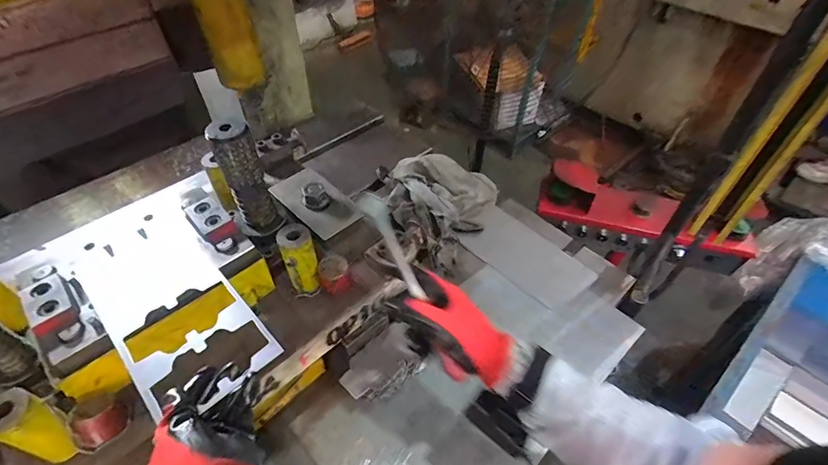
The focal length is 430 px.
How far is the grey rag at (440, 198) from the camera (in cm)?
84.1
